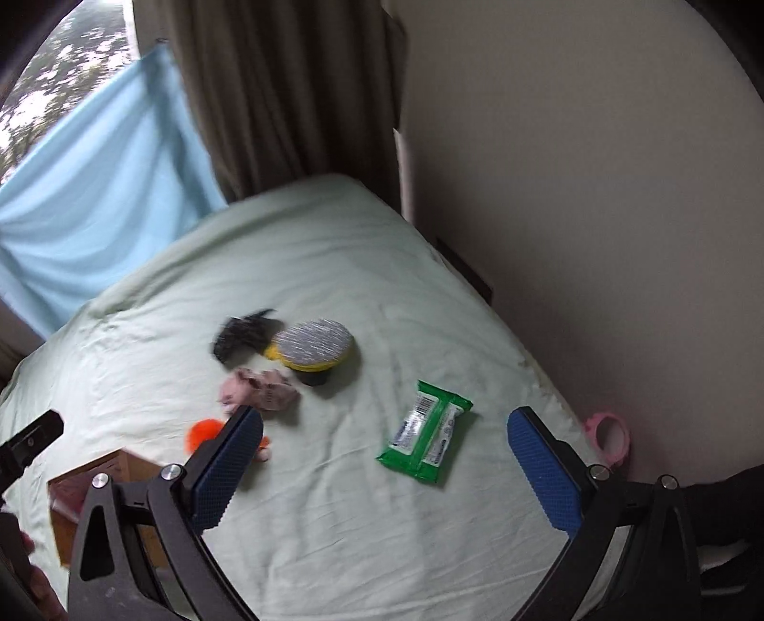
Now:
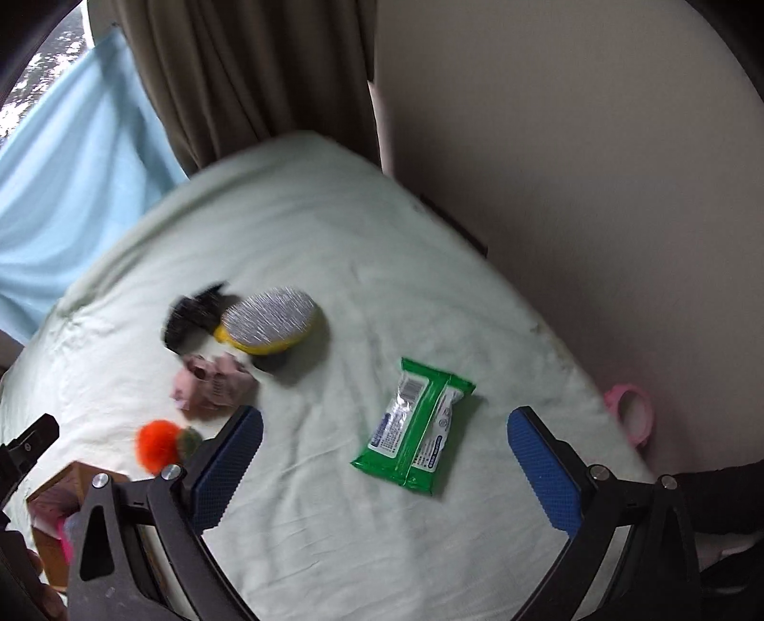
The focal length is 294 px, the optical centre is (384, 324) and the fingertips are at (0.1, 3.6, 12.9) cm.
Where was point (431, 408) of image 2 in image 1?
[439, 419]
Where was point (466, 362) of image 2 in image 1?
[467, 386]
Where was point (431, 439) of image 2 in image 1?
[437, 442]
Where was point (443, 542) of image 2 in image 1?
[443, 523]
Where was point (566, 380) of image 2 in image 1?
[546, 405]
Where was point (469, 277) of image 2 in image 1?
[474, 320]
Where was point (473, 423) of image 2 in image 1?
[470, 433]
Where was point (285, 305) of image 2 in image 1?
[327, 334]
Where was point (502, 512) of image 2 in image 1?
[489, 502]
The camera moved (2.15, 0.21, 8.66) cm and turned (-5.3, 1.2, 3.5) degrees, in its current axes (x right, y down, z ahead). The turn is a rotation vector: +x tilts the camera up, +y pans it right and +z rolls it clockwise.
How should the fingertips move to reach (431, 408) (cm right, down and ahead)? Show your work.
In image 1: (439, 419)
Lens distortion: too large to triangulate
Estimated depth ~ 24.4 cm
Right of the camera ~ 4.1 cm
Down from the camera ~ 7.3 cm
Offset = (right, down, depth) - fingertips = (4.1, 7.3, 24.4) - (0.1, 3.6, 12.9) = (4.0, 3.7, 11.5) cm
Between the fingers? no
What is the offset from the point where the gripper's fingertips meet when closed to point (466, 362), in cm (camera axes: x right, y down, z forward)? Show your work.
In image 1: (467, 386)
Lens distortion: small
Corrected for the turn = (467, 386) rotated by (5.3, -1.2, -3.5) degrees = (462, 353)
Parallax in y = 353 - 362 = -9 px, too small to triangulate
Estimated depth ~ 28.3 cm
Right of the camera ~ 8.2 cm
Down from the camera ~ 3.8 cm
Offset = (right, down, depth) - fingertips = (8.2, 3.8, 28.3) - (0.1, 3.6, 12.9) = (8.1, 0.2, 15.4) cm
Between the fingers? no
